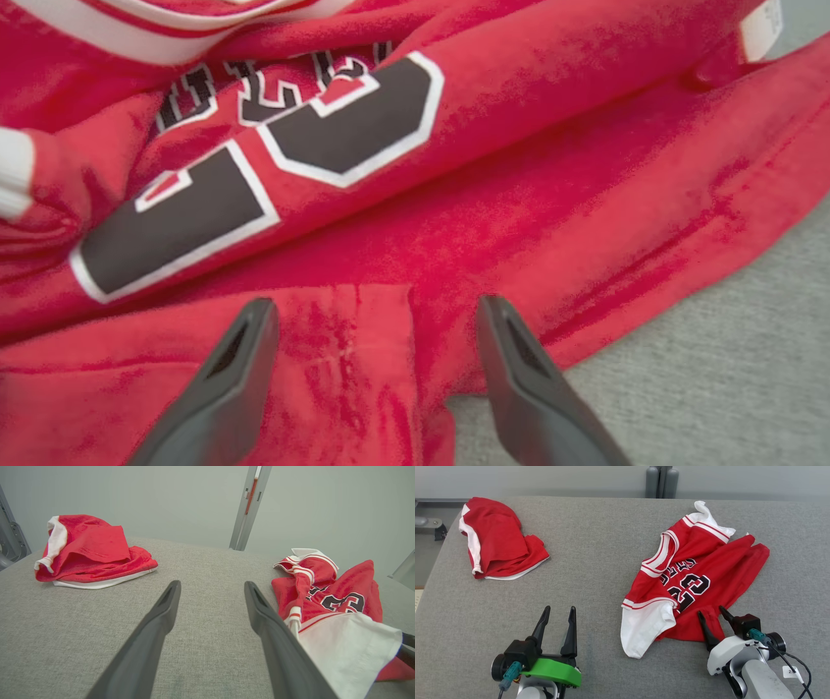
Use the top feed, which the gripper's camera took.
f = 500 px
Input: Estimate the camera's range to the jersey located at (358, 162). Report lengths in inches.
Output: Roughly 4.7 in.
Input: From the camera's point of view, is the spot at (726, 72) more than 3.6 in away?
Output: Yes.
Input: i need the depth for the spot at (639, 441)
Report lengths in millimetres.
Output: Roughly 108 mm.
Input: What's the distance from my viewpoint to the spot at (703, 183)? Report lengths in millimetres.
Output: Roughly 149 mm.
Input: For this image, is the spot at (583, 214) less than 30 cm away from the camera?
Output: Yes.
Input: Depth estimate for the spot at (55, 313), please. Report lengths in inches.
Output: Roughly 4.3 in.
